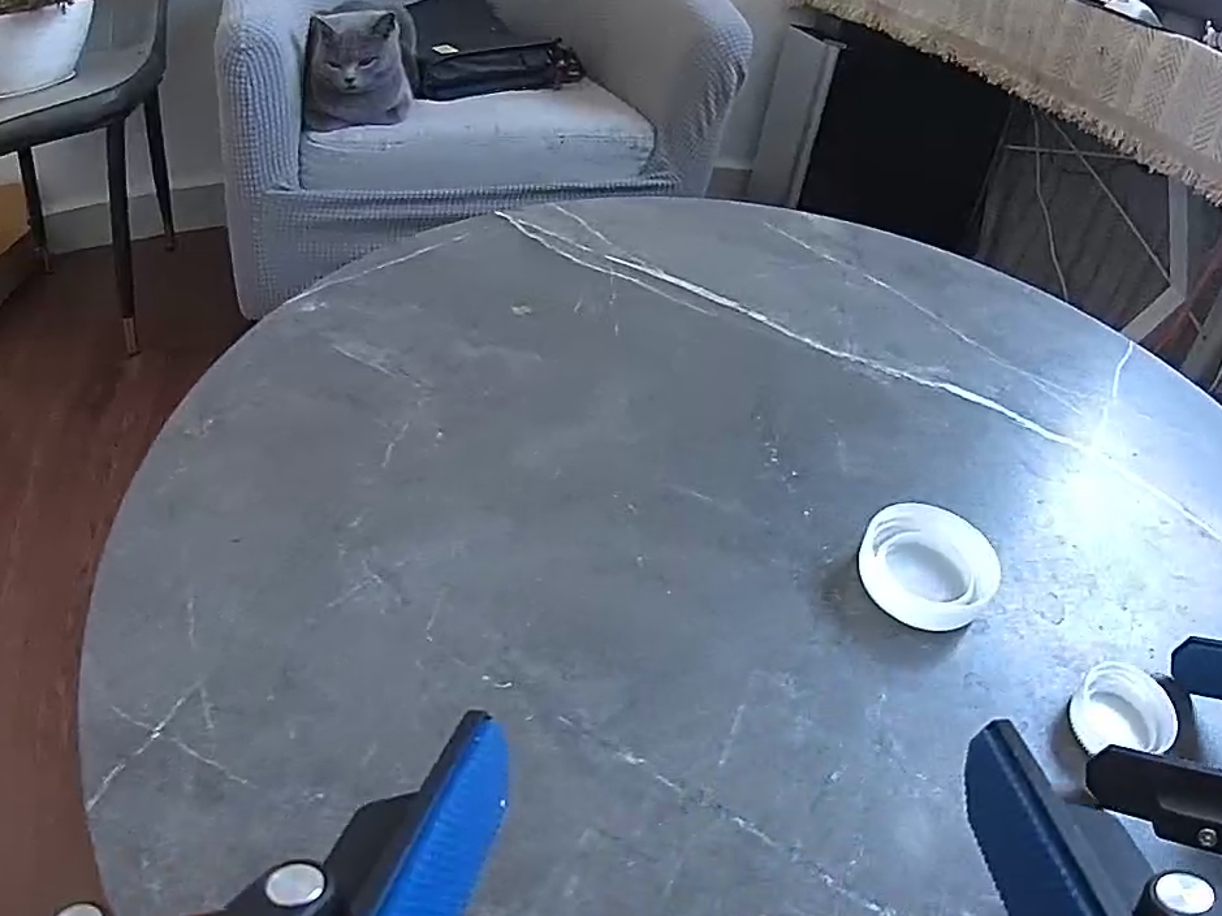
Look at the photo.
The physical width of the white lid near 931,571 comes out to 4cm.
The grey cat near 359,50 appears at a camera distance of 74cm.
